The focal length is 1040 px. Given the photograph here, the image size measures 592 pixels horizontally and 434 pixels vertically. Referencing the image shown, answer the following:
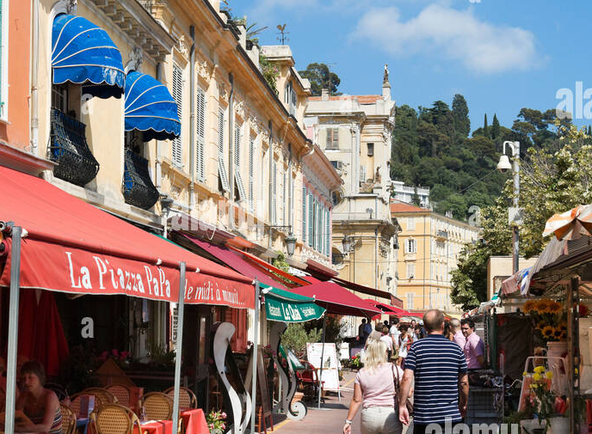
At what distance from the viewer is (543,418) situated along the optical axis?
7.11 metres

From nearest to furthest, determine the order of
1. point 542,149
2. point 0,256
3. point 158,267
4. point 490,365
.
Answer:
point 0,256 → point 158,267 → point 490,365 → point 542,149

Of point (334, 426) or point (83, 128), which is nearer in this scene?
point (83, 128)

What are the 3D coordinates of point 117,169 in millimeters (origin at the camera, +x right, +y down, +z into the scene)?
(-2997, -797, 17384)

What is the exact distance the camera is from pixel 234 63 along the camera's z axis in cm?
2713

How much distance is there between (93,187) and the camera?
16.0 meters

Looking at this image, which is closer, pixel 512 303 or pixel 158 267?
pixel 158 267

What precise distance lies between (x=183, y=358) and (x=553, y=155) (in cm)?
1809

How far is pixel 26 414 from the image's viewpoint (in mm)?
9440

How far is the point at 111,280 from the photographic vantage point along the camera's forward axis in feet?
25.7

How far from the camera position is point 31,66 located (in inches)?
547

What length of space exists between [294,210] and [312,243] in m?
5.08

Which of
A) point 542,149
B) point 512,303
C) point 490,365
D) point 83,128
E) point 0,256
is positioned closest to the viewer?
point 0,256

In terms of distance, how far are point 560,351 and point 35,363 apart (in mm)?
5298

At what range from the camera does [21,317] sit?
43.6 ft

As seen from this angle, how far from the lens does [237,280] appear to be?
1319 centimetres

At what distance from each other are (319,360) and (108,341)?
9527 millimetres

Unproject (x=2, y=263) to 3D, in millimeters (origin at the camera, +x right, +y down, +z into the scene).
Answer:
(-2609, 410, 9094)

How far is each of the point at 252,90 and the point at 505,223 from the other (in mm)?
19859

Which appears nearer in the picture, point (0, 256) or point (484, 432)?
point (0, 256)

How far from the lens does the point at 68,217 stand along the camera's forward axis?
9617mm

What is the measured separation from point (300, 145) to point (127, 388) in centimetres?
2771

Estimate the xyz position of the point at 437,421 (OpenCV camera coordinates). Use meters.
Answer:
(1.33, 1.93, 9.87)
